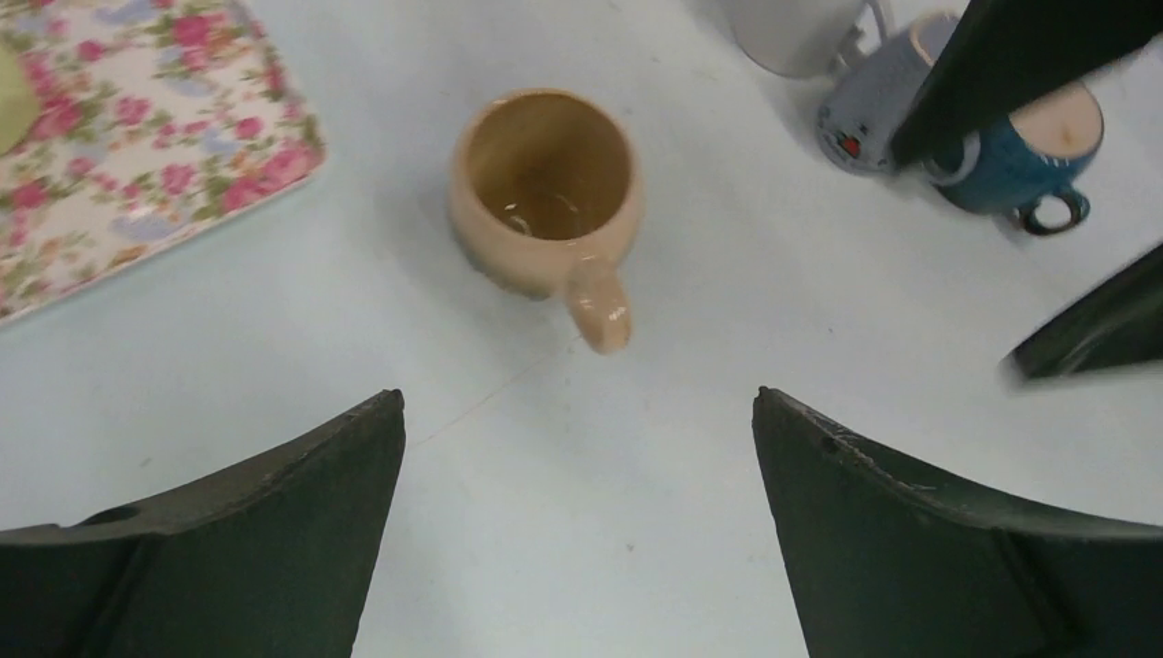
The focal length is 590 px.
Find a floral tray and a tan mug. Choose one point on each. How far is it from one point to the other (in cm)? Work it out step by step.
Floral tray: pixel (172, 137), depth ≈ 34.7 cm
Tan mug: pixel (546, 209), depth ≈ 36.1 cm
Offset in the image plane ≈ 22.5 cm
Depth offset = 36.1 − 34.7 = 1.4 cm
Distance = √(offset in the image plane² + depth offset²) = √(22.5² + 1.4²) = 22.5 cm
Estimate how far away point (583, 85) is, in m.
0.393
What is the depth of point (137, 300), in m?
0.323
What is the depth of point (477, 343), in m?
0.339
